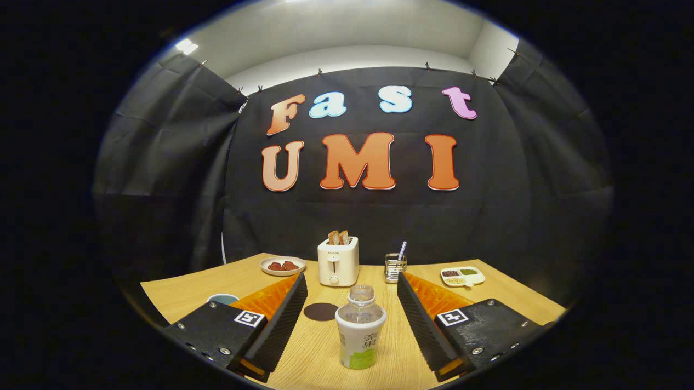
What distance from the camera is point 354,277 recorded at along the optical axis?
512 mm

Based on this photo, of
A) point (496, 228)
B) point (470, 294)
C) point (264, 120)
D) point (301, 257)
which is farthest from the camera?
point (264, 120)

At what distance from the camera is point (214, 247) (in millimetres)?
924

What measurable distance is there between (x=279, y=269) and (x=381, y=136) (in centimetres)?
77.1

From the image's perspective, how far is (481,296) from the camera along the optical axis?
12.18 inches

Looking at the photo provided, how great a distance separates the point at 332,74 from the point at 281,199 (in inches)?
39.99

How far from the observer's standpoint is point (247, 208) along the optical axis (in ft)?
3.172

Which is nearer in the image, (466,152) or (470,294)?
(470,294)

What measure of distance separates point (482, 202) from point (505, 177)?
21.0cm

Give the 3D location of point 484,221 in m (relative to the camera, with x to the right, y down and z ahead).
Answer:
(0.615, 0.127, 0.623)

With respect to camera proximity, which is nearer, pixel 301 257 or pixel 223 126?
pixel 301 257

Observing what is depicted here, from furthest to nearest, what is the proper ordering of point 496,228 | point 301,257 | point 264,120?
point 264,120 > point 301,257 > point 496,228

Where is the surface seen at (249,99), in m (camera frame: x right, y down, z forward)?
(-0.865, -0.971, 1.199)

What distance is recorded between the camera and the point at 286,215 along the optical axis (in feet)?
2.872

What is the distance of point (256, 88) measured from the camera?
4.263 feet

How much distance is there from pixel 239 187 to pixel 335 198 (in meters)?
0.669

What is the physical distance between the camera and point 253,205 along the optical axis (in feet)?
3.127

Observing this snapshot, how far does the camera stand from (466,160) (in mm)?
674

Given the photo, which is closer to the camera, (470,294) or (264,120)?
(470,294)

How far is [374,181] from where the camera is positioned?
75.7 centimetres

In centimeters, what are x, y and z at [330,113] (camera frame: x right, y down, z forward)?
(-9.3, -50.7, 87.4)

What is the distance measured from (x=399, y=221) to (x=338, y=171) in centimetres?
37.0

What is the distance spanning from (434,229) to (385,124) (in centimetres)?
58.9
